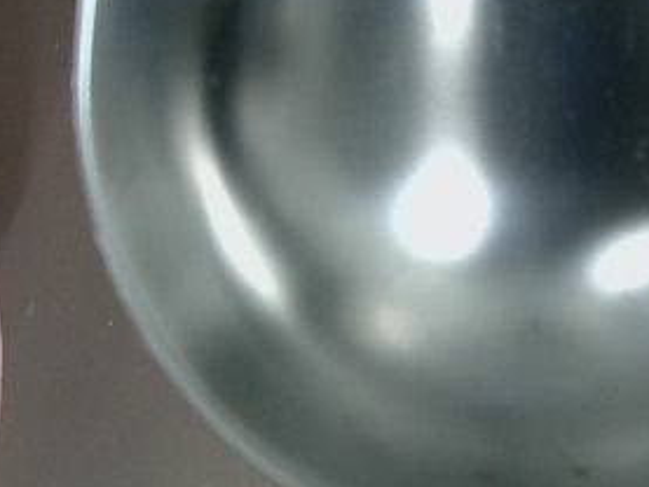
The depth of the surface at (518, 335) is 0.125 metres.
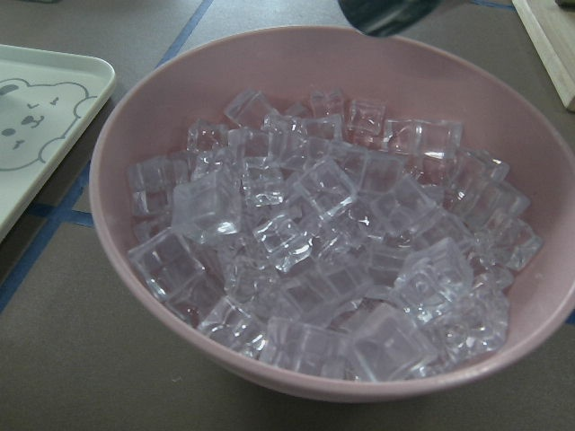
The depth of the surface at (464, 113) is 0.228 metres.
